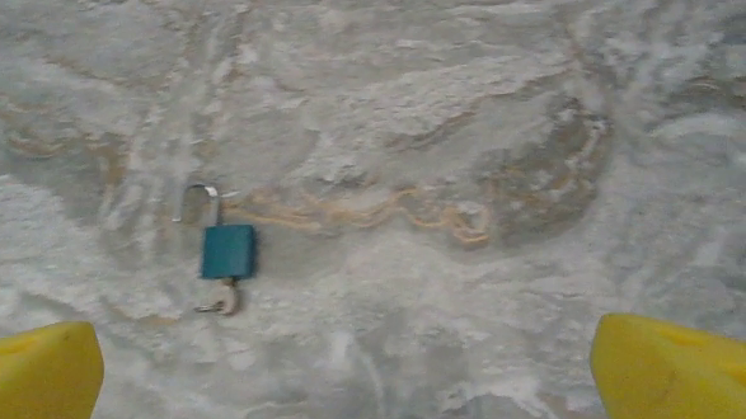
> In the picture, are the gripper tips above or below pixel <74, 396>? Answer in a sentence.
The gripper tips appear above pixel <74, 396> in the picture.
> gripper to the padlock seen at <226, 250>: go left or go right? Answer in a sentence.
The padlock seen at <226, 250> lies to the gripper's left.
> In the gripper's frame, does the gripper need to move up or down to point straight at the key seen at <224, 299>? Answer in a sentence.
To aim directly at the key seen at <224, 299>, the end effector must shift, in its own frame, down.
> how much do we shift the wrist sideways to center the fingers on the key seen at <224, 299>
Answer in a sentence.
The horizontal offset in the image from the tool tip to the key seen at <224, 299> is 5.7 centimeters left.
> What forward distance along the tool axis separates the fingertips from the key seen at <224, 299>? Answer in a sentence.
For the fingertips to be even with the key seen at <224, 299>, the arm must advance 11.2 centimeters.
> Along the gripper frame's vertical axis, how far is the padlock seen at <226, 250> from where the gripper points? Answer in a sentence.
In the gripper frame, the vertical correction needed to align with the padlock seen at <226, 250> is 7.2 centimeters down.
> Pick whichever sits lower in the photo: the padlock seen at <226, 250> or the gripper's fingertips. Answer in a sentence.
In the photo, the gripper's fingertips appear lower than the padlock seen at <226, 250>.
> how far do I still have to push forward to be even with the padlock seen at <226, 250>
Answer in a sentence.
In the gripper's forward direction, the gap from the tips to the padlock seen at <226, 250> measures 12.3 centimeters.
